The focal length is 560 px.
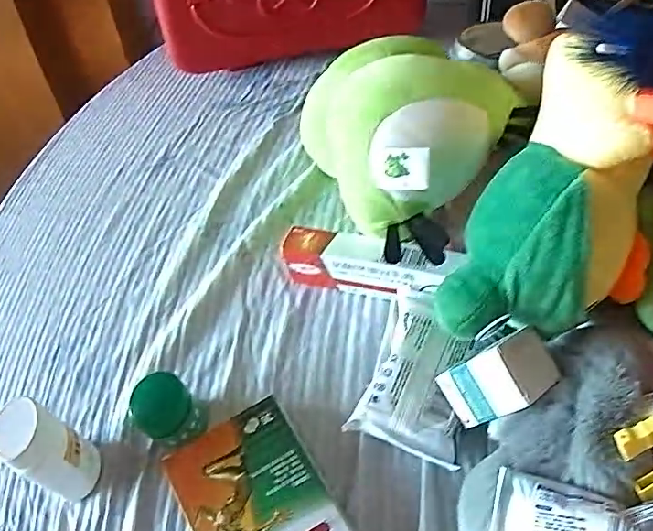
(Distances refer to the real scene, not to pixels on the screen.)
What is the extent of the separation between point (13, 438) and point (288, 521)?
0.182 metres

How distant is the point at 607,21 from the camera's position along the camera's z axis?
26.4 cm

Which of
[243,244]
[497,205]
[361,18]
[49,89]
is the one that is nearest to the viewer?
[497,205]

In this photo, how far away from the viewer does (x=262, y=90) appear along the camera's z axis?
61.7cm

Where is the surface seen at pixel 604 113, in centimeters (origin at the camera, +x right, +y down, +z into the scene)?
(13.5, -8.5, 25.8)

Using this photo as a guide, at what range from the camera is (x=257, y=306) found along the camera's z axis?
1.388 feet

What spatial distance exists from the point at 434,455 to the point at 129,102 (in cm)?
56.8

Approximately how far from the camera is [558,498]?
0.240 meters

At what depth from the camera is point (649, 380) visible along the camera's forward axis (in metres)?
0.271

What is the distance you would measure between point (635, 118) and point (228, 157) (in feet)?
1.274

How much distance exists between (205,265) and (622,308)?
1.044ft

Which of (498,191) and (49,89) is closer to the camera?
(498,191)

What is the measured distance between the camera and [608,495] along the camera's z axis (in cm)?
23.9

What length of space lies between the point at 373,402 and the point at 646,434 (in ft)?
0.532

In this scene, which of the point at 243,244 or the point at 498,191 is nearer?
the point at 498,191

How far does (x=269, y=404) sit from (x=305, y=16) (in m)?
0.430

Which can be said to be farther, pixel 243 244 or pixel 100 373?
pixel 243 244

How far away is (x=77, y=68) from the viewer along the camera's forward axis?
2.579 feet

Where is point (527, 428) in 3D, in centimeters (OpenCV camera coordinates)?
(10.6, 8.6, 27.5)

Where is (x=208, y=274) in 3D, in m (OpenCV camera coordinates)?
(-0.096, 0.004, 0.453)

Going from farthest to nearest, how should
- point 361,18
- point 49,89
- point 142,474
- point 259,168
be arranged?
point 49,89
point 361,18
point 259,168
point 142,474

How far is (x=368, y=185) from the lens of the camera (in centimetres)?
34.7

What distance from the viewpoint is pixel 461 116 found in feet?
1.056
